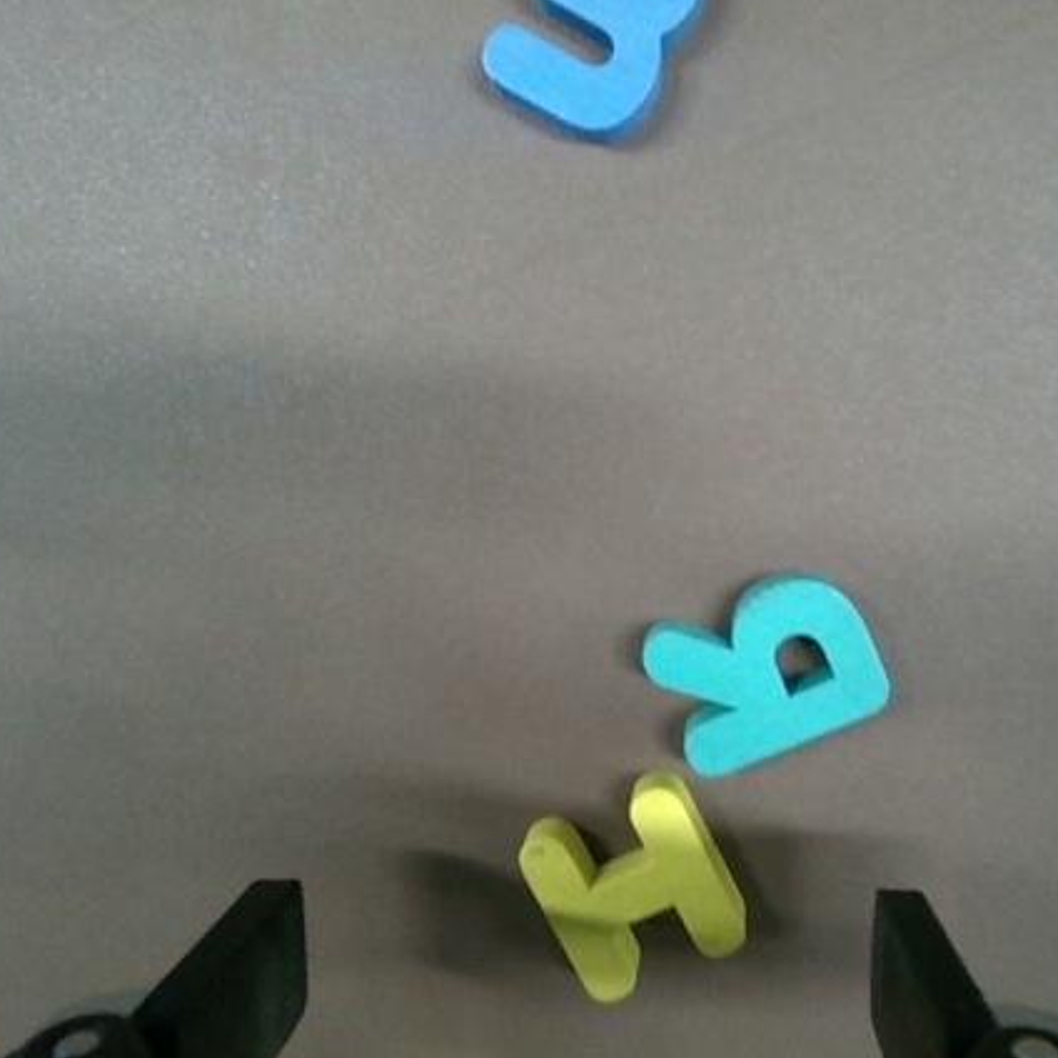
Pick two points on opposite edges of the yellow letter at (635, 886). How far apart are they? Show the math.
Actual span ≈ 3.0 cm
Opposite edges: (553, 927), (716, 846)
Apparent span = √((716 - 553)² + (927 - 846)²) = 182 px
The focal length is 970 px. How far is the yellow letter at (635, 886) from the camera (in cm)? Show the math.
Distance from the camera = focal length × actual span / apparent span = 970 × 3.0 / 182 = 16.0 cm
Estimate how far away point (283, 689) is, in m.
0.16
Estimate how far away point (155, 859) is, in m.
0.17
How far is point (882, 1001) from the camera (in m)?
0.14
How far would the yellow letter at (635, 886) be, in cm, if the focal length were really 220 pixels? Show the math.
Distance from the camera = focal length × actual span / apparent span = 220 × 3.0 / 182 = 3.6 cm
